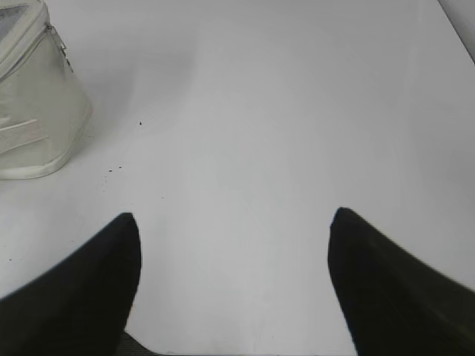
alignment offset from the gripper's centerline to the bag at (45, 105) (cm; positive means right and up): (-19.7, -3.2)
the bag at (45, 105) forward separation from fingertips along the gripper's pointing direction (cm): 28.8
